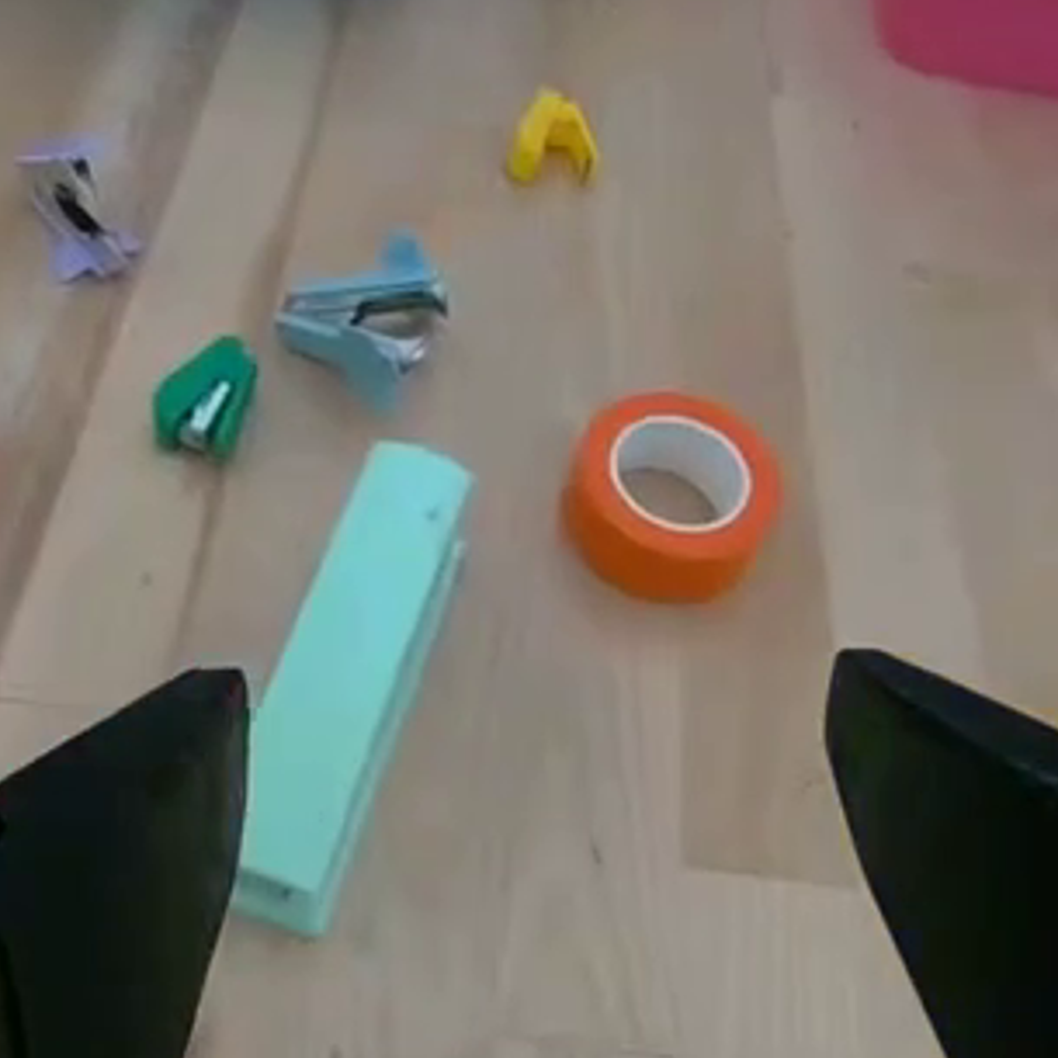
> I'd like to know the width of the orange tape roll located at <667, 431>.
I'd put it at 59 millimeters.
> What's the depth to the orange tape roll located at <667, 431>?
Around 348 millimeters.
